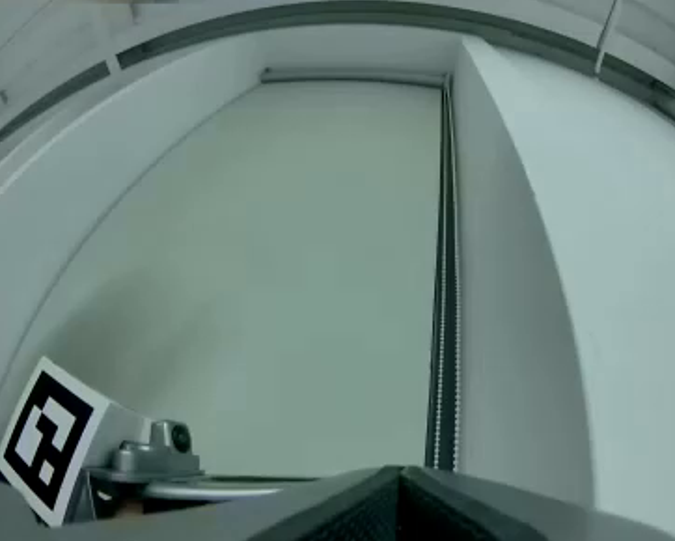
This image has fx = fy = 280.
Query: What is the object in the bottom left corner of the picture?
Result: It is a white panel bearing a black-and-white square marker pattern.
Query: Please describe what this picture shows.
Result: The picture is a wide-angle view of a pale roller blind drawn down in a recess between light-coloured walls, with a black-and-white square marker and a small grey device at the lower left and a dark object along the bottom edge.
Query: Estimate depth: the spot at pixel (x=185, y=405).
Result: It's about 309 millimetres away.
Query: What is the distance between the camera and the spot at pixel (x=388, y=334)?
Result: 347 millimetres from the camera.
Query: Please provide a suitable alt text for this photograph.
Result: A lowered roller blind in a wall recess, seen through a wide-angle lens.
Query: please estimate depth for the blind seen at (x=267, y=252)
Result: I'd say 455 millimetres.
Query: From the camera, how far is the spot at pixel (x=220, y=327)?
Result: Estimated at 376 millimetres.
